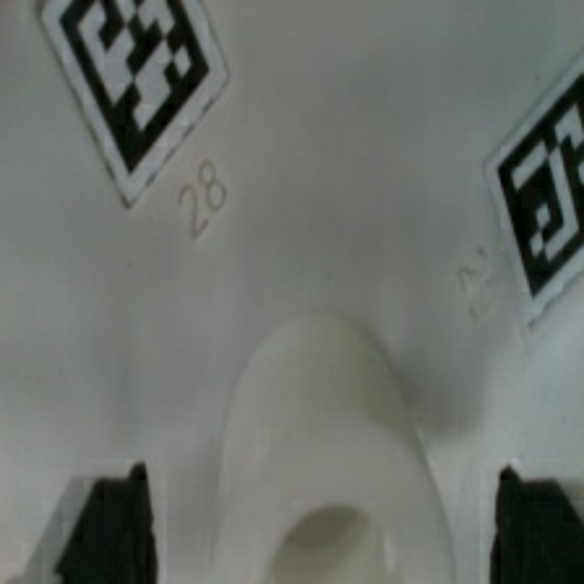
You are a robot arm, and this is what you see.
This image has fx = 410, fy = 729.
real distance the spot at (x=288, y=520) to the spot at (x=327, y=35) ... 5.1 centimetres
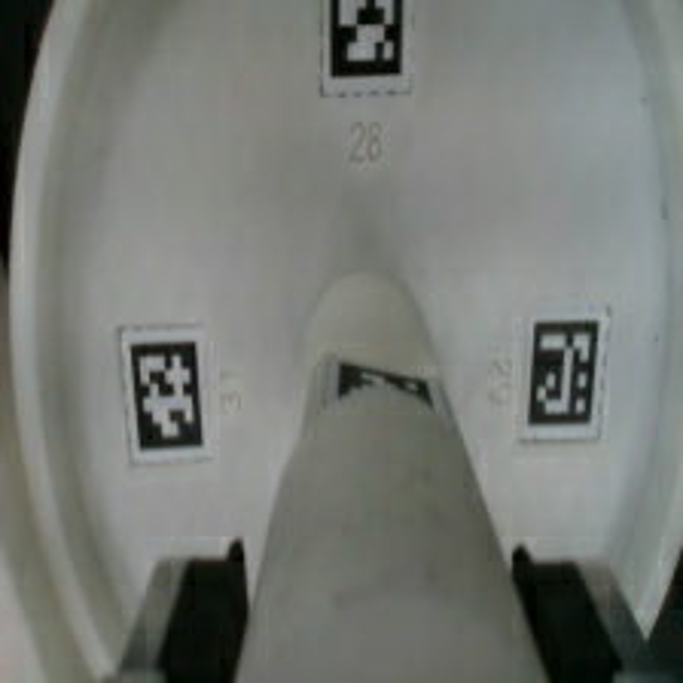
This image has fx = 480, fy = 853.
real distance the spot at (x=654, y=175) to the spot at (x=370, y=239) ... 8.2 centimetres
